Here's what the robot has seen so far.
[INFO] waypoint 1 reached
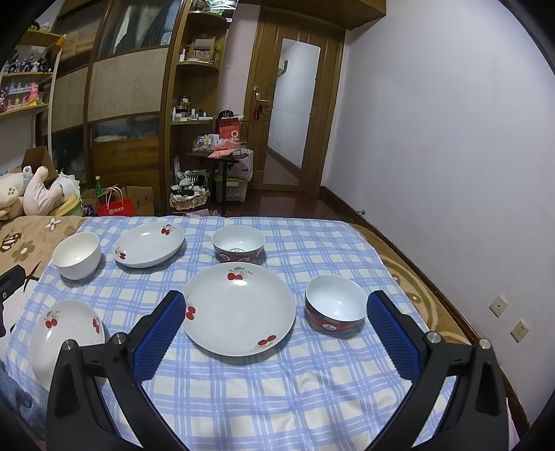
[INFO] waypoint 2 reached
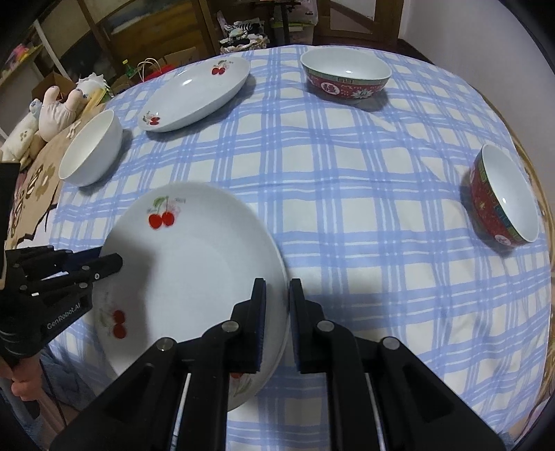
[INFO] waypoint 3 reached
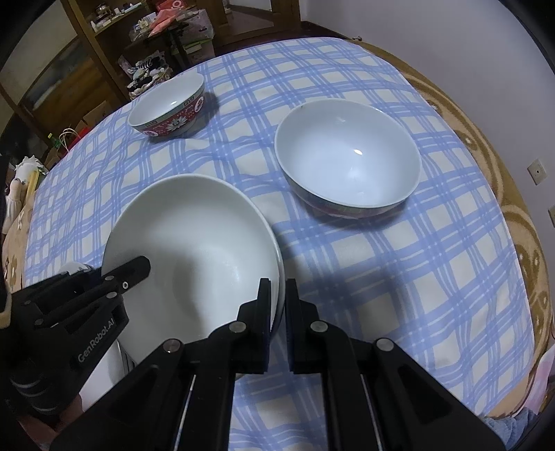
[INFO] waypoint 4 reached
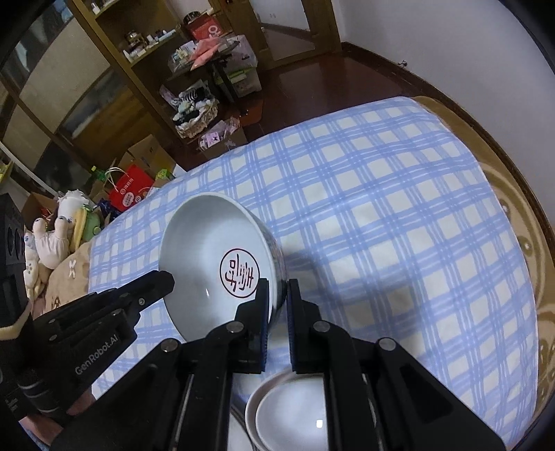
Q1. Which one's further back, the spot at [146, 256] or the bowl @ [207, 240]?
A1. The spot at [146, 256]

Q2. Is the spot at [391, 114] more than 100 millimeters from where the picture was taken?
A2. Yep

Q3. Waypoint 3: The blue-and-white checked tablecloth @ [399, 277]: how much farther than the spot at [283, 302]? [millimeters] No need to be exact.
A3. 34 millimeters

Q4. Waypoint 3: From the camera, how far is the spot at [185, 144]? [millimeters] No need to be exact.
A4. 216 millimeters

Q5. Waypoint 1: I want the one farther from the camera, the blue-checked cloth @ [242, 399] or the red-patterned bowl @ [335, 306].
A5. The red-patterned bowl

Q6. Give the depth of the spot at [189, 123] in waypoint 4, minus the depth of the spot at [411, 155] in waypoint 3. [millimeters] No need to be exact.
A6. 869 millimeters

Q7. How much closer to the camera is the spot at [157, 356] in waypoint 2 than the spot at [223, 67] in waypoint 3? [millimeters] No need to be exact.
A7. 224 millimeters

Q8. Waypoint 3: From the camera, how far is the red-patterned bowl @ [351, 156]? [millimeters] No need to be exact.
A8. 188 millimeters

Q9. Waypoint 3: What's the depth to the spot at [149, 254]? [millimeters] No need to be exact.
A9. 153 millimeters

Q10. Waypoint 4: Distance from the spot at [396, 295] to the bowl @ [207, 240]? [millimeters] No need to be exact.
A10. 202 millimeters

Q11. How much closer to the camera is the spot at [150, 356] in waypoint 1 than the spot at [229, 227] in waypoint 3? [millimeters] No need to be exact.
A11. 89 millimeters

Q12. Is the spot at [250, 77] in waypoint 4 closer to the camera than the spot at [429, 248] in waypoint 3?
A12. Nope

